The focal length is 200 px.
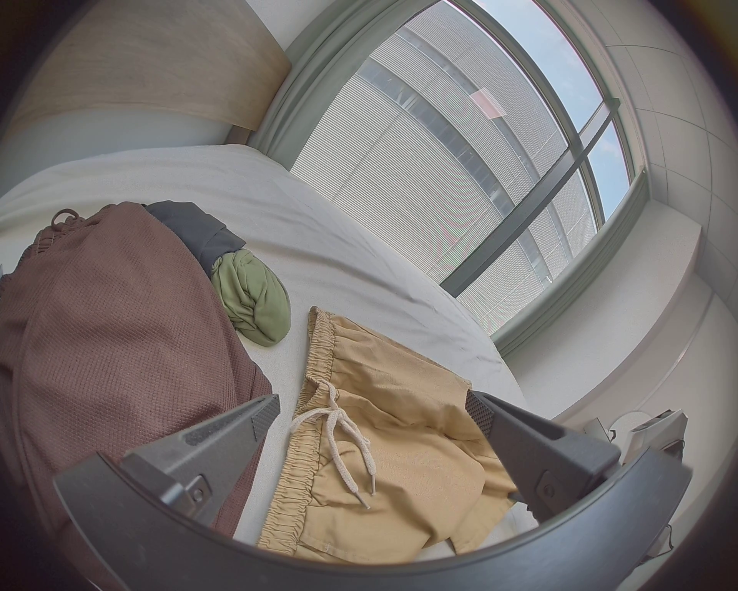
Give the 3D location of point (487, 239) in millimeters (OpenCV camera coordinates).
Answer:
(874, -415, 1299)

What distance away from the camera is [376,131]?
89.8 centimetres

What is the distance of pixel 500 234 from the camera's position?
4.021ft

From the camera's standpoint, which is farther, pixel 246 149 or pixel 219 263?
pixel 246 149

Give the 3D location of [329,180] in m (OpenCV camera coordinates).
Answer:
(-0.220, -0.656, 1.029)

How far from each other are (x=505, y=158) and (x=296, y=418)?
162.9 cm

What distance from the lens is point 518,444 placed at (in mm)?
47

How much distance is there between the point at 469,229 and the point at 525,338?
117.0cm

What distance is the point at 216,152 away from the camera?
47.3cm

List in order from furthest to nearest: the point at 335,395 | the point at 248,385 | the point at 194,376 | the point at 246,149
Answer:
the point at 246,149, the point at 335,395, the point at 248,385, the point at 194,376

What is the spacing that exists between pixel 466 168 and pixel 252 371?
4.647ft

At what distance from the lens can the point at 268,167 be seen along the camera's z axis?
27.60 inches

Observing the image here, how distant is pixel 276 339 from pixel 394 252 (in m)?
0.947

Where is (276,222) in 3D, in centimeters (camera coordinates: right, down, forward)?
(-21.7, -17.3, 43.0)

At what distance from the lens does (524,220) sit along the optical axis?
109.6 cm

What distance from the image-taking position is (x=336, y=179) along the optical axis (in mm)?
1028

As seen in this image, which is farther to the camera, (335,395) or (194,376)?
(335,395)

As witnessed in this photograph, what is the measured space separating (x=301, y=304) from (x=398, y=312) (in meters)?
0.290

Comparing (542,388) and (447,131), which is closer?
(447,131)

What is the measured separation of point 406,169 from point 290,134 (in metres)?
0.660

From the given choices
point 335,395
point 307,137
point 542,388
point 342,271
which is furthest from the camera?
point 542,388

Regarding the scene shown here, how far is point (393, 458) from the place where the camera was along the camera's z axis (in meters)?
0.188

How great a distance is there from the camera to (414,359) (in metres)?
0.349
